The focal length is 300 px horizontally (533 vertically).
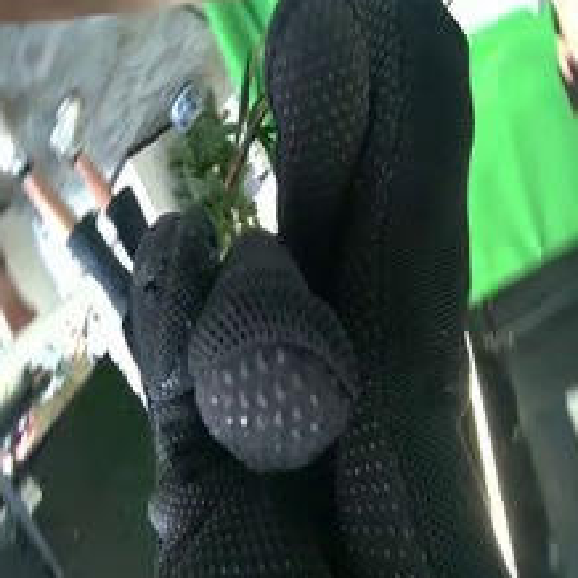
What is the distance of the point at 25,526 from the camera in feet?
1.750

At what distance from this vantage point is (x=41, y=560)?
1.770 ft

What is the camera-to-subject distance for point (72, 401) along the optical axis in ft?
1.992

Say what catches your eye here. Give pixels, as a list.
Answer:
- sprig (210, 165)

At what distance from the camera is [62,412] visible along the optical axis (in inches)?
23.41

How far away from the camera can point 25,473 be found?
0.550 metres

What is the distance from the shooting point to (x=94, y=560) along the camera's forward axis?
1.926 feet
